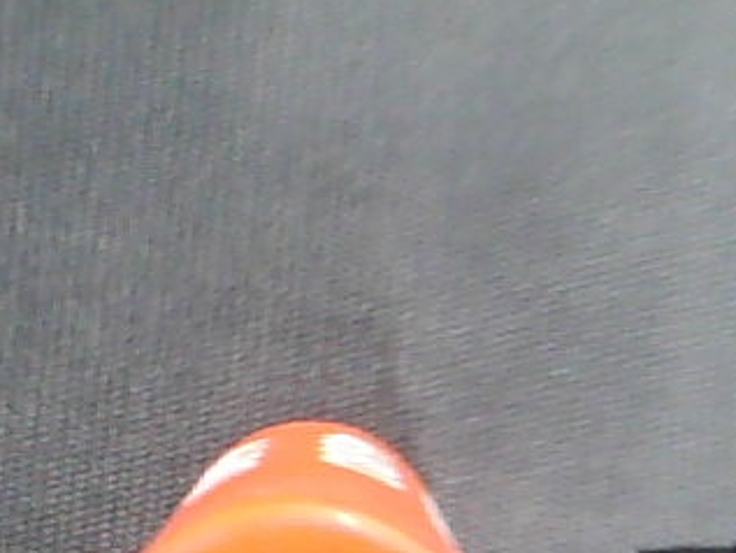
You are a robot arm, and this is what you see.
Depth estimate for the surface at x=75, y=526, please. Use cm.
About 19.2 cm.
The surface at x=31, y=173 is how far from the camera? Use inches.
About 7.6 in.
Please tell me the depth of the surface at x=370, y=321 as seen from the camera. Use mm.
About 192 mm.
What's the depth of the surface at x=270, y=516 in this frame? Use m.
About 0.119 m.
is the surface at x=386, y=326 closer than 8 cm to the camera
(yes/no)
No.
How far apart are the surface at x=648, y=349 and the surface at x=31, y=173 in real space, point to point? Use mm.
About 108 mm.
